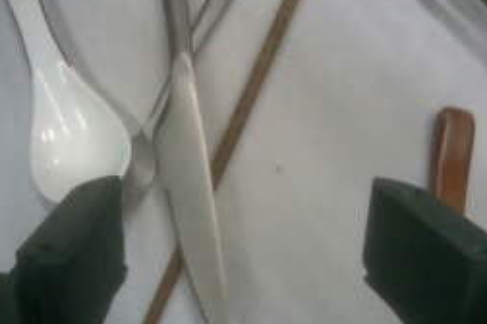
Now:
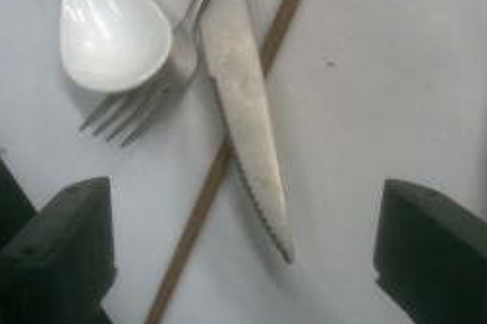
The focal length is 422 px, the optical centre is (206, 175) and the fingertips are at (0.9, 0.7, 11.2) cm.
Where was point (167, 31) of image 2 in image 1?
[126, 141]
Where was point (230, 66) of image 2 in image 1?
[184, 173]
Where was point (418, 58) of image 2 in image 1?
[358, 163]
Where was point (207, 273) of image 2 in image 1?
out of view
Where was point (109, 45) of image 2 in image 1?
[74, 154]
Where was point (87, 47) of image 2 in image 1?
[56, 158]
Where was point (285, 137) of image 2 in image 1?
[235, 241]
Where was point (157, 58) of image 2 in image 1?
[118, 168]
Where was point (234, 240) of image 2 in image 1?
out of view
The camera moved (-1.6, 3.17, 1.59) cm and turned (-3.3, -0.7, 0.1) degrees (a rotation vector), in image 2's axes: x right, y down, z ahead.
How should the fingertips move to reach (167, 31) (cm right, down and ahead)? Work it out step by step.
In image 1: (126, 141)
Lens distortion: small
Without the rotation = (126, 141) rotated by (3.3, 0.7, -0.1) degrees = (131, 117)
Parallax in y = 117 - 31 = 86 px
Pixels from centre = 117 - 175 = -58 px
Depth = (focal length * move down - pixels from centre * move ahead) / parallax = (422 * 3.17 - (-58) * 1.59) / 86 = (1337.74 - (-92.22)) / 86 = 1429.96 / 86 = 16.6 cm
Right of the camera = (x - centre x) * depth / focal length = (167 - 206) * 16.6 / 422 = -1.5 cm
Down from the camera = (y - centre y) * depth / focal length = (31 - 175) * 16.6 / 422 = -5.7 cm
From the fingertips = (right, down, depth) - fingertips = (-1.5, -5.7, 16.6) - (0.9, 0.7, 11.2) = (-2.4, -6.4, 5.4) cm
Is that point where the fingertips would close? no
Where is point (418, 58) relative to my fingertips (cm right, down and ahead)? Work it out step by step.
In image 1: (358, 163)
Lens distortion: small
Without the rotation = (358, 163) rotated by (3.3, 0.7, -0.1) degrees = (364, 138)
Parallax in y = 138 - 58 = 80 px
Pixels from centre = 138 - 175 = -37 px
Depth = (focal length * move down - pixels from centre * move ahead) / parallax = (422 * 3.17 - (-37) * 1.59) / 80 = (1337.74 - (-58.83)) / 80 = 1396.57 / 80 = 17.5 cm
Right of the camera = (x - centre x) * depth / focal length = (418 - 206) * 17.5 / 422 = 8.8 cm
Down from the camera = (y - centre y) * depth / focal length = (58 - 175) * 17.5 / 422 = -4.9 cm
From the fingertips = (right, down, depth) - fingertips = (8.8, -4.9, 17.5) - (0.9, 0.7, 11.2) = (7.9, -5.6, 6.3) cm
Is that point where the fingertips would close? no
